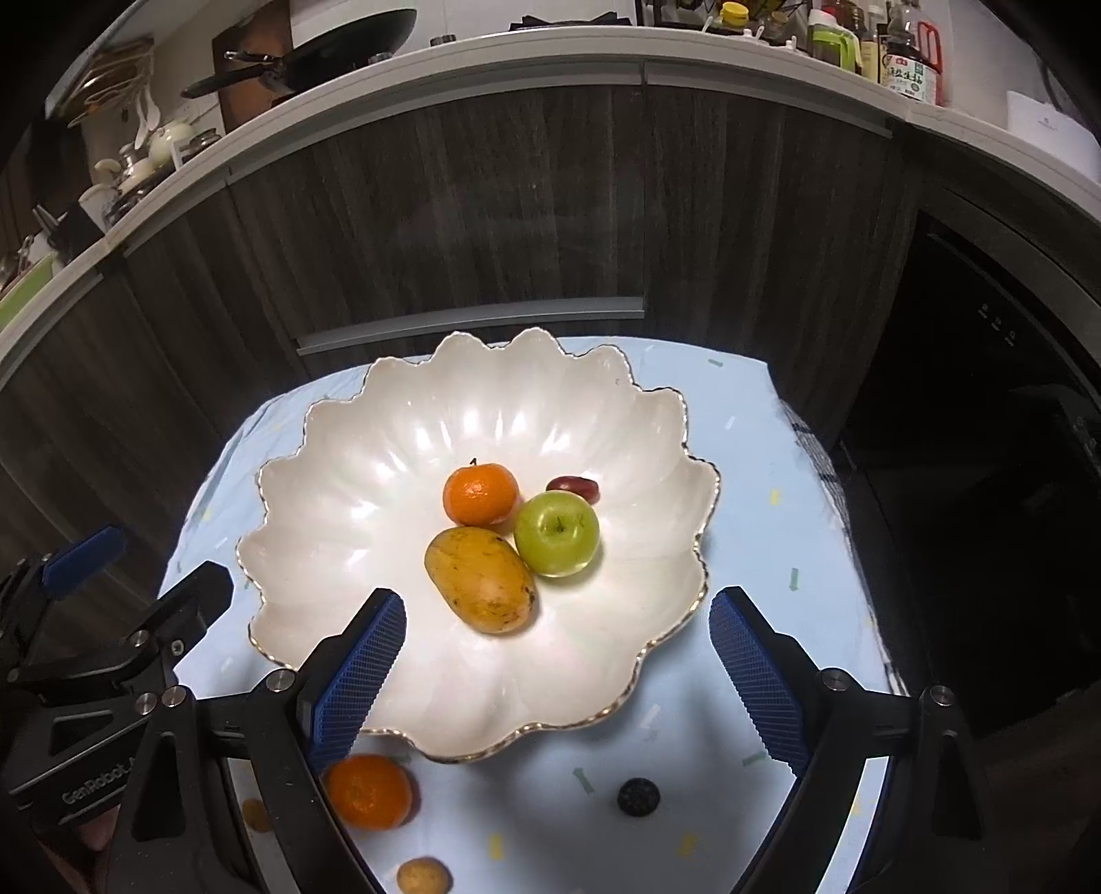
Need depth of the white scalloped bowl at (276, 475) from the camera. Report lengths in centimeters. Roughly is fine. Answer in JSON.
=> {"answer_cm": 25}
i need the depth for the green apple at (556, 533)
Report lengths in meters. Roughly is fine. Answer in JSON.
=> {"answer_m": 0.22}
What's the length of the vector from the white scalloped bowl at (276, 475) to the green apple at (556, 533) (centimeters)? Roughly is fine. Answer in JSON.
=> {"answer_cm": 20}
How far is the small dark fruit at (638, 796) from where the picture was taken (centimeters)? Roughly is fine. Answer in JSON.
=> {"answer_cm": 16}
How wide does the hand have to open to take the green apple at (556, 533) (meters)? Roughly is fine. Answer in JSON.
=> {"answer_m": 0.05}
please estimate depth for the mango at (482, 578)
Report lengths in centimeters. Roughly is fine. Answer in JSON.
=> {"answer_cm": 21}
